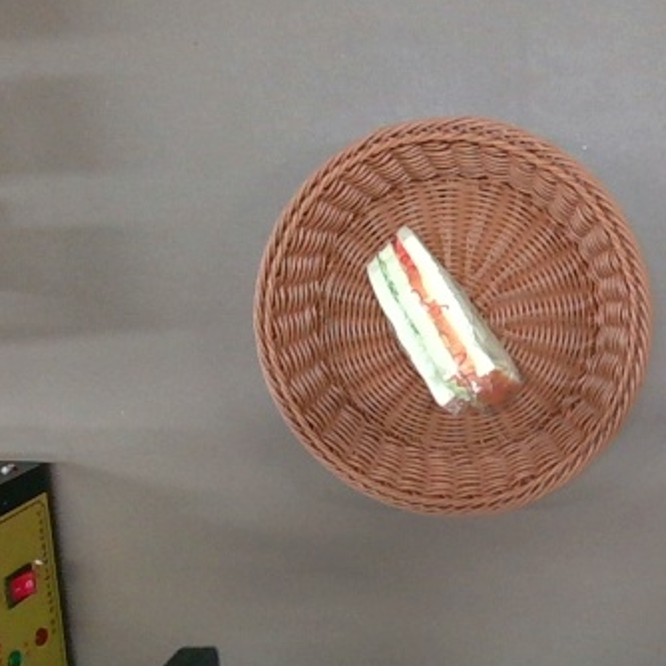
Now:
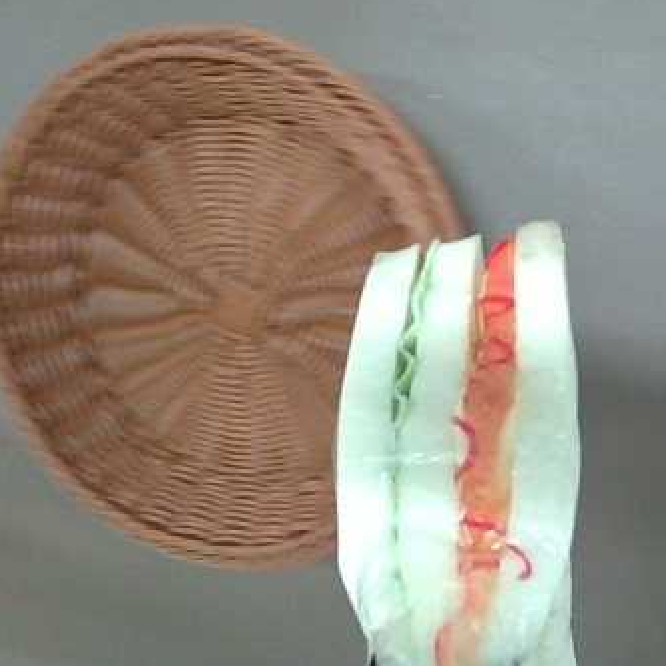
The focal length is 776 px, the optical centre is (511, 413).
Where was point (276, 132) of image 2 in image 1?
[473, 186]
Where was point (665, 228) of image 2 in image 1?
out of view
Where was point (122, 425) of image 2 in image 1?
[363, 422]
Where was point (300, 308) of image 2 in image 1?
[499, 313]
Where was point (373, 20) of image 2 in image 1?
[534, 97]
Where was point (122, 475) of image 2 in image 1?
[373, 459]
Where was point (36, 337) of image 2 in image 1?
[298, 363]
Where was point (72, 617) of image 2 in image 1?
[315, 588]
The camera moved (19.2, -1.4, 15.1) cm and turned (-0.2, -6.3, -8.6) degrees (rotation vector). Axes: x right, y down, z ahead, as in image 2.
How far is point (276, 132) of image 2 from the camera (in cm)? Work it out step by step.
Same point in image 1: (473, 186)
Lens distortion: small
With the camera's turn undone = (473, 186) rotated by (0.2, 6.3, 8.6) degrees = (593, 186)
Parallax in x = 593 - 276 = 317 px
Pixels from centre = 593 - 511 = 82 px
Depth = (focal length * move right - pixels from centre * move ahead) / parallax = (776 * 19.2 - 82 * 15.1) / 317 = (14899.2 - 1238.2) / 317 = 13661 / 317 = 43.1 cm
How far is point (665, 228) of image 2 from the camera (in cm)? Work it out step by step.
Same point in image 1: out of view, so can't triangulate
Depth by eye: about 42.6 cm
